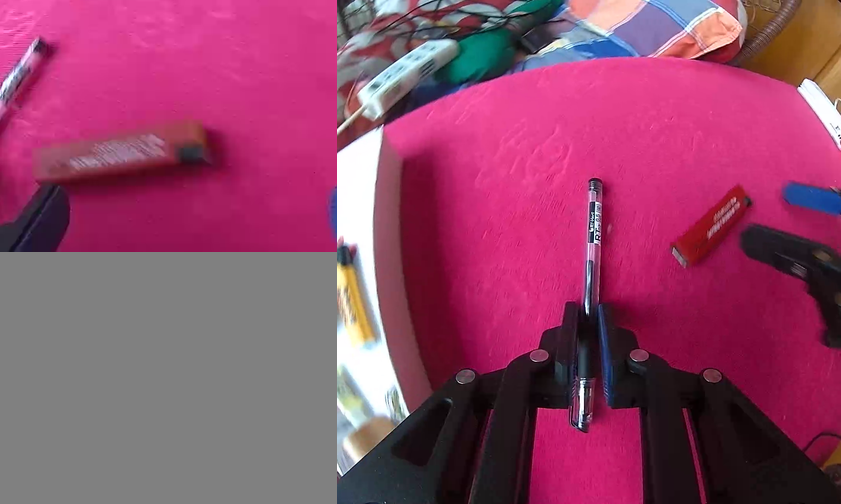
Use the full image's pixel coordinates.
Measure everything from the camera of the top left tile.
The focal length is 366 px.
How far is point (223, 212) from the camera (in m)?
0.141
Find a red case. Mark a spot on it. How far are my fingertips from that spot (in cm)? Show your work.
Where the fingertips would meet: pixel (202, 183), depth: about 12.9 cm
Red case: pixel (122, 152), depth: about 14.8 cm
Forward = object depth - fingertip depth = 14.8 - 12.9 = 1.9 cm
Right of the fingertips: about -3.3 cm
Down from the fingertips: about -0.8 cm
Straight-line distance = sqrt(forward^2 + right^2 + down^2) = sqrt(1.9^2 + (-3.3)^2 + (-0.8)^2) = 3.9 cm
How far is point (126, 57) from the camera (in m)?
0.178
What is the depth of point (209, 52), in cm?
16.9
